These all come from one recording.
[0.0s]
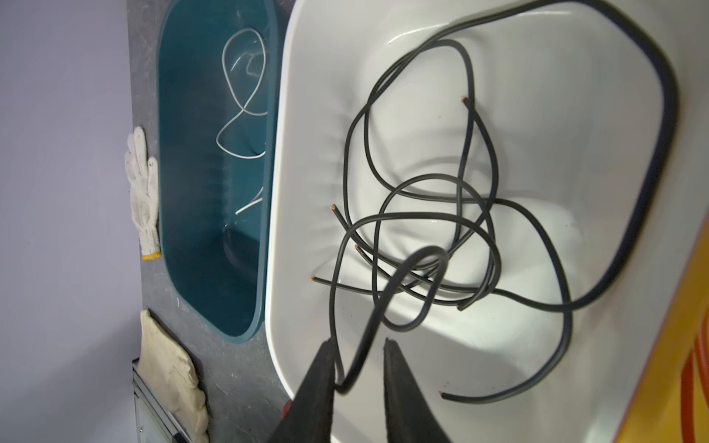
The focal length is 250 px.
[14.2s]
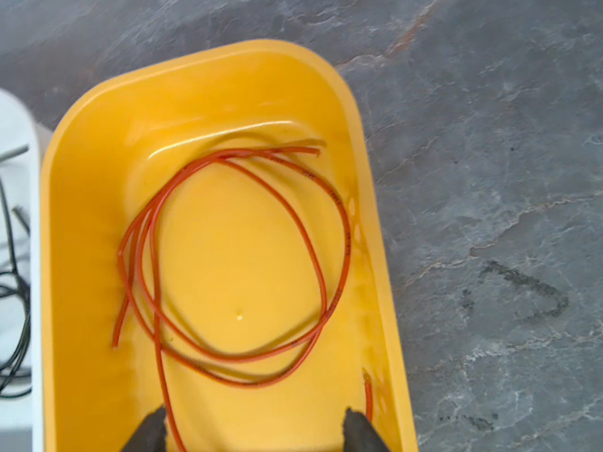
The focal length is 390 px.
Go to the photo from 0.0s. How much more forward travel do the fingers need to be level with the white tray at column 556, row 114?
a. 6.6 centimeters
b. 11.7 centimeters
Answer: a. 6.6 centimeters
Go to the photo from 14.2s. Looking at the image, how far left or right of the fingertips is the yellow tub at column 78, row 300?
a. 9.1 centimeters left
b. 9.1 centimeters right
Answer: a. 9.1 centimeters left
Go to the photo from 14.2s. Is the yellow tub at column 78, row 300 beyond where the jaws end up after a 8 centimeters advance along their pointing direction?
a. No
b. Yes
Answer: b. Yes
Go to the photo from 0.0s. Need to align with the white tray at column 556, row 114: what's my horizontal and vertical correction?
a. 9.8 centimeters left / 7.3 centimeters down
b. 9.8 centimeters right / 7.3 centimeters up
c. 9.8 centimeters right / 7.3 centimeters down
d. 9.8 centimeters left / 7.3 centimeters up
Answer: b. 9.8 centimeters right / 7.3 centimeters up
